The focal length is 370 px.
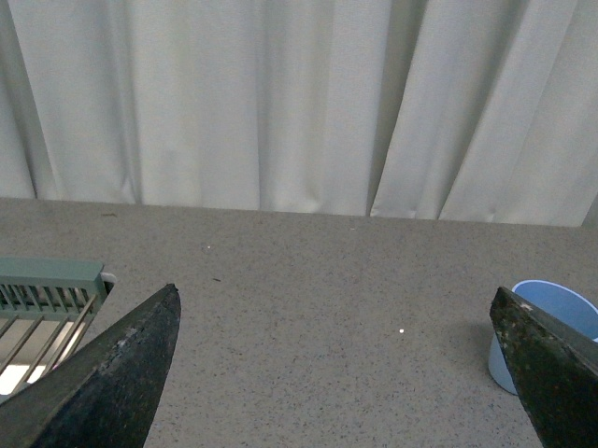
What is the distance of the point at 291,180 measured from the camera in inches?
24.98

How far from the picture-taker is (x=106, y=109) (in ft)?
1.893

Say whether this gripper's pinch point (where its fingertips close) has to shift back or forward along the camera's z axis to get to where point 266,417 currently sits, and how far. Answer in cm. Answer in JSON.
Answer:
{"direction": "forward", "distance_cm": 24.9}

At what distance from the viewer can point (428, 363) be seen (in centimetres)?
41.4

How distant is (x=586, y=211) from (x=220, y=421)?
0.703 metres

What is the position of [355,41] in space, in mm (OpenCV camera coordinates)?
(78, -257, 506)

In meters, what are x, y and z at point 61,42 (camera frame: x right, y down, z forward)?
(-0.329, -0.260, 0.512)

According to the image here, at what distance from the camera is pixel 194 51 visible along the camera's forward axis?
51.9cm

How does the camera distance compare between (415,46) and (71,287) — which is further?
(415,46)

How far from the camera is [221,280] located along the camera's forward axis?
1.650 ft

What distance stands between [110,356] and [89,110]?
2.005ft

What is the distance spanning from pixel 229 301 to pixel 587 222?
2.173 feet

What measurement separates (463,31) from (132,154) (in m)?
0.538

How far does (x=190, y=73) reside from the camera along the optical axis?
1.762 ft

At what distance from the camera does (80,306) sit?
0.484 metres

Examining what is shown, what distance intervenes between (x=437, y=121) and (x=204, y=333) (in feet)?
1.475

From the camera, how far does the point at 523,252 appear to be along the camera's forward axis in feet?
1.990

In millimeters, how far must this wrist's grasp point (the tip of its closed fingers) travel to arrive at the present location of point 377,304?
401

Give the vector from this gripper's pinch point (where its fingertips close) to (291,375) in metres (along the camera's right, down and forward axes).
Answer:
(-0.018, 0.134, 0.287)

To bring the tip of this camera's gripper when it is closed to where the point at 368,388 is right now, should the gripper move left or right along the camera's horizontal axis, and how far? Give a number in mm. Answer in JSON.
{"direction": "right", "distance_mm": 62}

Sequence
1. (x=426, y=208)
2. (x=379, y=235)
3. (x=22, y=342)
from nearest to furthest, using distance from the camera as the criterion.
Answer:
(x=22, y=342), (x=379, y=235), (x=426, y=208)

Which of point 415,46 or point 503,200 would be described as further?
point 503,200

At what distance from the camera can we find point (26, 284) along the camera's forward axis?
464mm

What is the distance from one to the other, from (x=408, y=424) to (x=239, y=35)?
0.511 m

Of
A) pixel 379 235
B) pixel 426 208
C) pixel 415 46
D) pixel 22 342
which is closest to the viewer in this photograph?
pixel 22 342

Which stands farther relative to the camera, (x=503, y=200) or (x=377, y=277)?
(x=503, y=200)

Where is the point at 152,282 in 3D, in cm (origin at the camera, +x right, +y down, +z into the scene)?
(-19.4, 7.0, 49.6)
